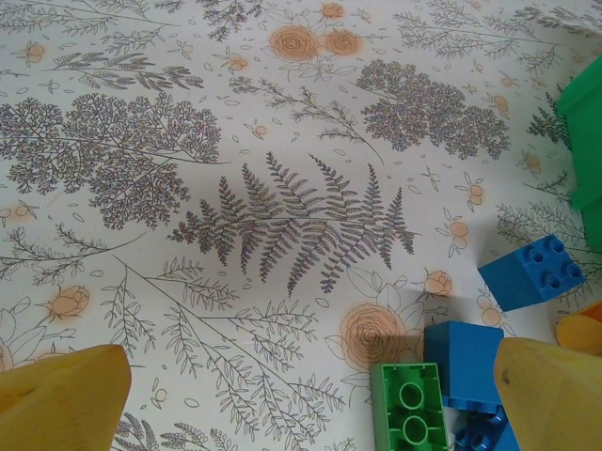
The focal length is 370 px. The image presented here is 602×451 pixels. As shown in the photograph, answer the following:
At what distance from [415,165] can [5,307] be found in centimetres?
27.2

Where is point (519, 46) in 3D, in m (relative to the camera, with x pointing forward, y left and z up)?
(0.338, -0.201, 0.167)

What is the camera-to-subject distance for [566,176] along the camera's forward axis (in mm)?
285

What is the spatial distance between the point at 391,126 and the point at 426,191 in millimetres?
59

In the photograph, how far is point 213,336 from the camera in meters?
0.208

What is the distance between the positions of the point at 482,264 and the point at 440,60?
0.605 ft

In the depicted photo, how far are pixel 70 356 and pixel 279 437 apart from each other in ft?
0.463

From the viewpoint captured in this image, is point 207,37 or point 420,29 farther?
point 420,29

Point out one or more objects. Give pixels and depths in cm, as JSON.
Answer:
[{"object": "green brick", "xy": [409, 413], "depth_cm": 18.8}]

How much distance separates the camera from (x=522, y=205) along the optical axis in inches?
10.60

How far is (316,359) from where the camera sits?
0.210 metres

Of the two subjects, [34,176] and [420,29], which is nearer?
[34,176]

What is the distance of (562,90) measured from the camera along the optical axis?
0.317 metres

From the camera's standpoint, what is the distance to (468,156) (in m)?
0.280

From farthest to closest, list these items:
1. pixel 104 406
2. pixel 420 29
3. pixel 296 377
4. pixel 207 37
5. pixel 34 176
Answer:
pixel 420 29 > pixel 207 37 > pixel 34 176 > pixel 296 377 > pixel 104 406

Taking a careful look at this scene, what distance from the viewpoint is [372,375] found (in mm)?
205

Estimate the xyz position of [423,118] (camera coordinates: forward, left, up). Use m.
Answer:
(0.289, -0.095, 0.085)

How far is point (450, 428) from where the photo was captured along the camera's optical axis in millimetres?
203
